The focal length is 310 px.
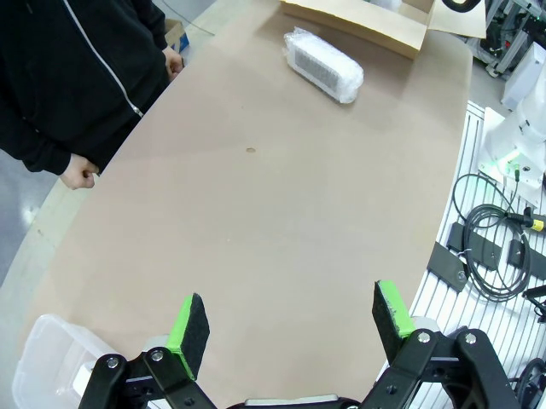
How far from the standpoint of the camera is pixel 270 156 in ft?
1.741

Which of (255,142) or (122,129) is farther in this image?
(122,129)

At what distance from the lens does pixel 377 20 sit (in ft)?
1.601

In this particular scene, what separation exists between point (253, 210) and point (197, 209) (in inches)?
3.70

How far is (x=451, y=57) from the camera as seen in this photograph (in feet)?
2.008

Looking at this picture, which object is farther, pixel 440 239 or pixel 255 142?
pixel 440 239

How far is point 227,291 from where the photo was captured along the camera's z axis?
0.458 m

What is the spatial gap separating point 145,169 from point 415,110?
1.759ft

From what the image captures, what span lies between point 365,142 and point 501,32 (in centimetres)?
203.1

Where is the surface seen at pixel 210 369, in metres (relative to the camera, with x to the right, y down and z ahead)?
(-0.093, 0.245, 0.418)

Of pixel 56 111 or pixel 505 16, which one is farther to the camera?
pixel 505 16

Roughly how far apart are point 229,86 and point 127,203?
30.2cm

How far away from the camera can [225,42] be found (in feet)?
2.081

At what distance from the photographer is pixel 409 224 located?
1.584 feet

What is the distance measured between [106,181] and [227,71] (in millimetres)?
332

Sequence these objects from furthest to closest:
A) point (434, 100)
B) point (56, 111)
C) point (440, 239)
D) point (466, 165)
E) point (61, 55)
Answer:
point (466, 165) → point (440, 239) → point (434, 100) → point (56, 111) → point (61, 55)

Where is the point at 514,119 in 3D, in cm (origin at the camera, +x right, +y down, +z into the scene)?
(58.9, -21.5, 56.5)

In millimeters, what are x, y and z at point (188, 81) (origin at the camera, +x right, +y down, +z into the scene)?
(-174, -266, 597)

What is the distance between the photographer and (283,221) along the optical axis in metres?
0.492

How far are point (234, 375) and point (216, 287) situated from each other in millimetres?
139

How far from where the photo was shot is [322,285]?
45.6 cm

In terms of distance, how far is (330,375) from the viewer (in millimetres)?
410

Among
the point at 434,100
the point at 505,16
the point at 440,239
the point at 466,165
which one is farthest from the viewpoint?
the point at 505,16
